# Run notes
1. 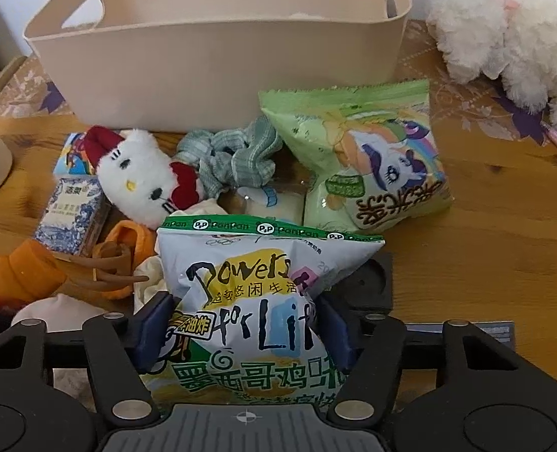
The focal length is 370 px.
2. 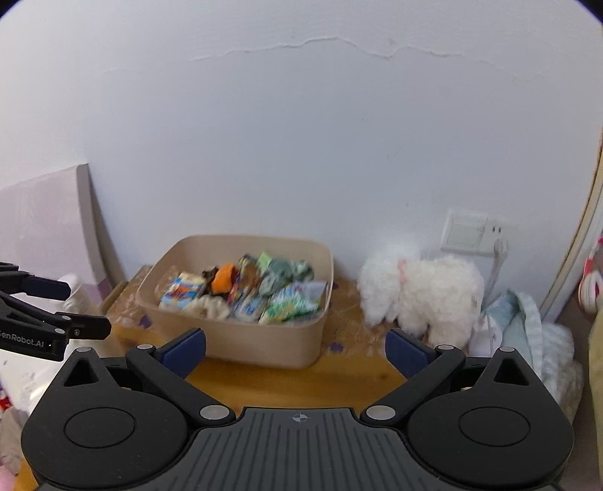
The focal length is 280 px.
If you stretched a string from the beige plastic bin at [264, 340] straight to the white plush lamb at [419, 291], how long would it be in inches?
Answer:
That's roughly 9.2 inches.
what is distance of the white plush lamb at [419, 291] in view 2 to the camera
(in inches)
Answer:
About 15.2 inches.
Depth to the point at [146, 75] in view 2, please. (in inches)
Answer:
Depth: 15.1 inches.
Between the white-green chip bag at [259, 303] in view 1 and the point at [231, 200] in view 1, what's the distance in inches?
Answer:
Best guess: 6.1 inches.
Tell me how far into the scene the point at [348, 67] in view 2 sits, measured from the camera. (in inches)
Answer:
14.0 inches from the camera.
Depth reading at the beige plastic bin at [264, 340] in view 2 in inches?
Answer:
Approximately 13.8 inches.
